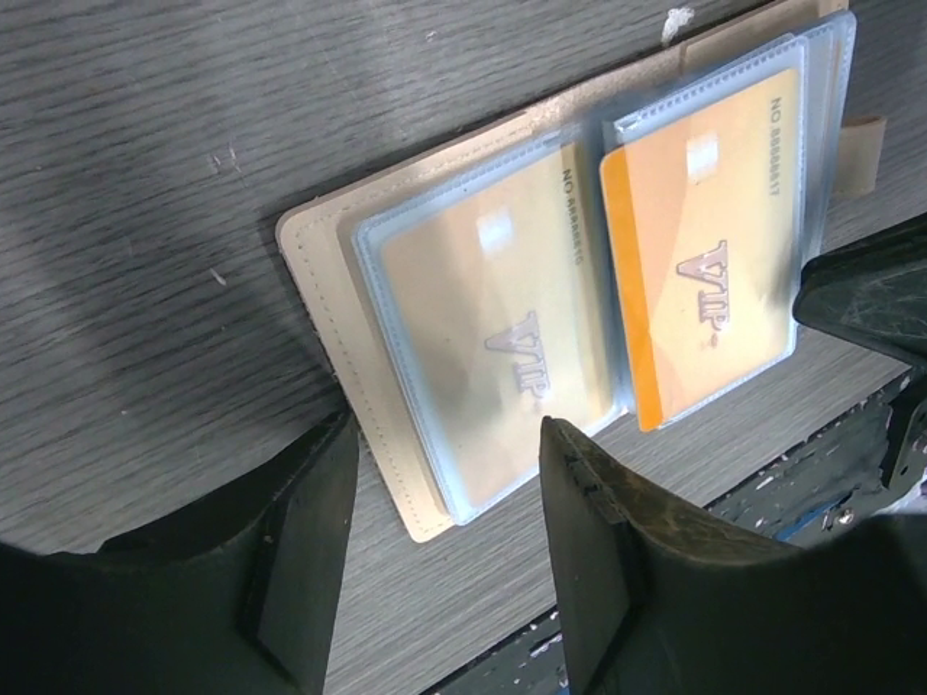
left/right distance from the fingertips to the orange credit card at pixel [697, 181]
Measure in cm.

right by 6.1 centimeters

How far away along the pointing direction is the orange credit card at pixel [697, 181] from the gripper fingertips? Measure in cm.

4.4 centimeters

